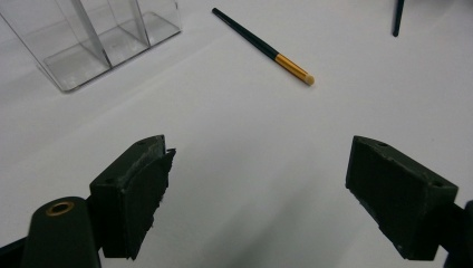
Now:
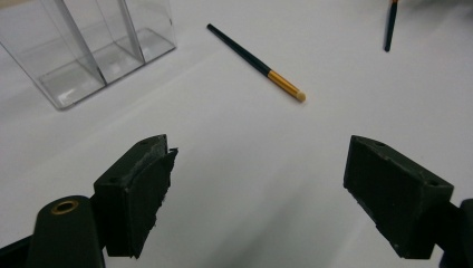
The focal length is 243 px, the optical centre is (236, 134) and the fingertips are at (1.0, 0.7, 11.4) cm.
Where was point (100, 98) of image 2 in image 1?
[106, 81]
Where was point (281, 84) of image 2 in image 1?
[289, 67]
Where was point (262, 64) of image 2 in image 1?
[269, 47]
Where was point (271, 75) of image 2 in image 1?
[279, 58]
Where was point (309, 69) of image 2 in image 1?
[317, 53]
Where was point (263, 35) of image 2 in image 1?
[270, 19]
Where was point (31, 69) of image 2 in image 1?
[37, 51]
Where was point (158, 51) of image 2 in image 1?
[163, 35]
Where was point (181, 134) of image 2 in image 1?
[185, 122]
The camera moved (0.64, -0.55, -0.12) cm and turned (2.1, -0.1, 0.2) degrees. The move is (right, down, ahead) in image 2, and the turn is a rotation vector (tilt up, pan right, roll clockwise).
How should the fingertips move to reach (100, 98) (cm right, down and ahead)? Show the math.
Match in image 1: (106, 81)
Lens distortion: small
Corrected for the turn = (106, 81) rotated by (-2.1, 0.1, -0.2) degrees = (107, 91)
Shift in x = 107 - 100 = 7 px, too small to triangulate
Depth ~ 21.1 cm
Right of the camera = (x - centre x) * depth / focal length = (100 - 236) * 21.1 / 243 = -11.8 cm
Down from the camera = (y - centre y) * depth / focal length = (98 - 134) * 21.1 / 243 = -3.1 cm
From the fingertips = (right, down, depth) - fingertips = (-11.8, -3.1, 21.1) - (1.0, 0.7, 11.4) = (-12.8, -3.8, 9.7) cm
Between the fingers? no
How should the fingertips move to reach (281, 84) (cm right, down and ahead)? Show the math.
Match in image 1: (289, 67)
Lens distortion: small
Corrected for the turn = (289, 67) rotated by (-2.1, 0.1, -0.2) degrees = (289, 76)
Shift in x = 289 - 281 = 8 px, too small to triangulate
Depth ~ 21.9 cm
Right of the camera = (x - centre x) * depth / focal length = (281 - 236) * 21.9 / 243 = 4.1 cm
Down from the camera = (y - centre y) * depth / focal length = (84 - 134) * 21.9 / 243 = -4.5 cm
From the fingertips = (right, down, depth) - fingertips = (4.1, -4.5, 21.9) - (1.0, 0.7, 11.4) = (3.1, -5.2, 10.5) cm
Between the fingers? no
